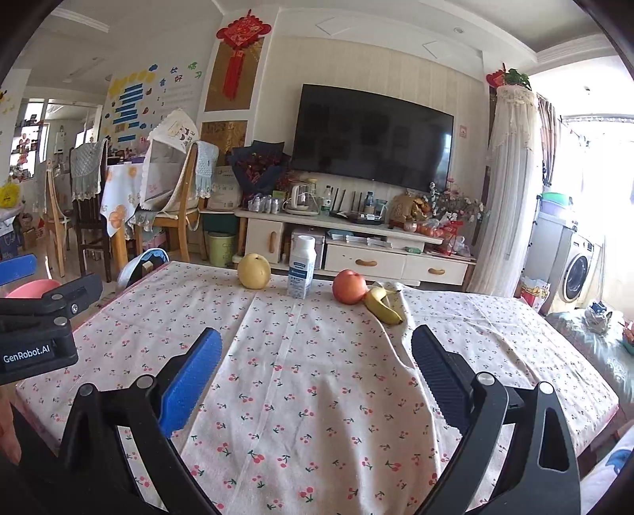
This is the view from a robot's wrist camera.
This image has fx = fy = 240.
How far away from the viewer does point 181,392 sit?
0.066 m

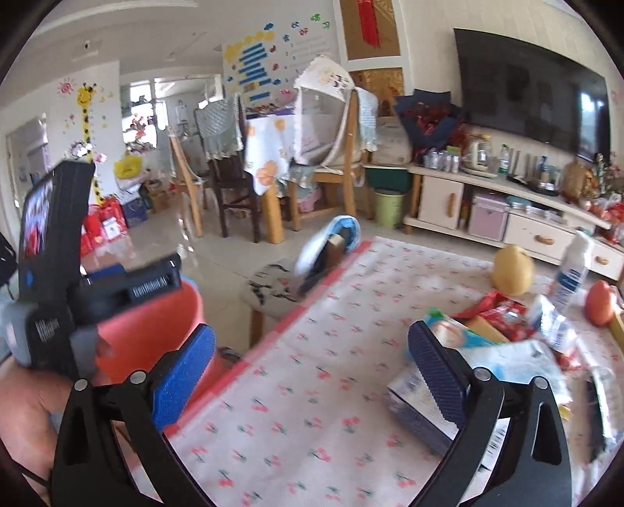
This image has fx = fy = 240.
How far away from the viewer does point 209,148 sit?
1.267 m

